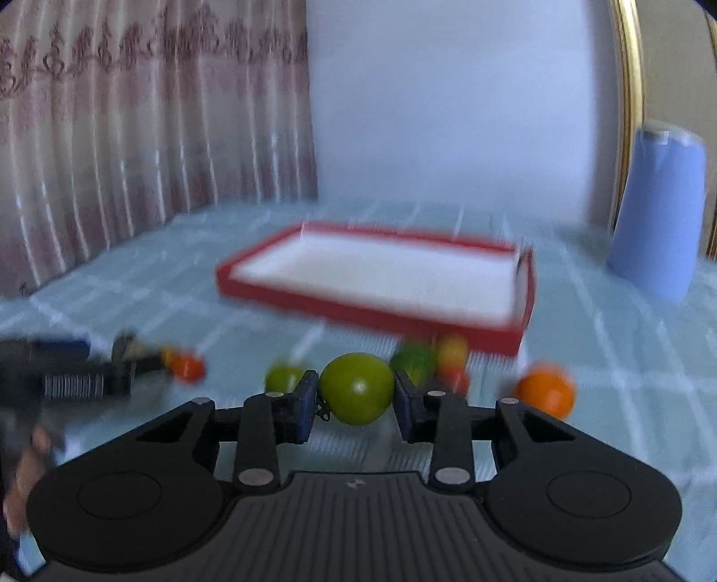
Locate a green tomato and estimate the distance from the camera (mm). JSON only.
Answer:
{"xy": [356, 386], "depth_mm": 125}

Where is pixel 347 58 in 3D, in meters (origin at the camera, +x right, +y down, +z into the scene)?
(-0.026, -0.948, 1.083)

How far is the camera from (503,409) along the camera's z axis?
8.2cm

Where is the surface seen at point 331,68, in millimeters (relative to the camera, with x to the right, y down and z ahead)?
(-93, -942, 1142)

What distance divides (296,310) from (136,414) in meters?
0.173

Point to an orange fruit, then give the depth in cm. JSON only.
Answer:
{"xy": [546, 395], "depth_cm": 17.5}

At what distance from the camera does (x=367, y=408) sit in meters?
0.124

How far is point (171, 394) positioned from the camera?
0.224 m

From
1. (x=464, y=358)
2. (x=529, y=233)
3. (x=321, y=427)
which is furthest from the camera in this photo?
(x=529, y=233)

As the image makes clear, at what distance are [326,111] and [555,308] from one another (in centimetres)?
127.0

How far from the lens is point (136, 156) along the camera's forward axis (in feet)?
2.773

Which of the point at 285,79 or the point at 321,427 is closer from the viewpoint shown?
the point at 321,427

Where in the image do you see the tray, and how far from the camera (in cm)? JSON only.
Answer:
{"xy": [377, 308], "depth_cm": 26.9}

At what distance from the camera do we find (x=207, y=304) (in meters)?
0.346

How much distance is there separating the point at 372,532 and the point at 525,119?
113.4 cm

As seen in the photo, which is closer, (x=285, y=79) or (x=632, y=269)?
(x=632, y=269)

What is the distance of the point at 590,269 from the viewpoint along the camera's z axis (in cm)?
39.0

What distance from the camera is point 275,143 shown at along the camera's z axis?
127.6cm

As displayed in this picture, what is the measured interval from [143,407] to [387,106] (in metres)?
1.221

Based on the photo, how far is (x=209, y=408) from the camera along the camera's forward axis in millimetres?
83
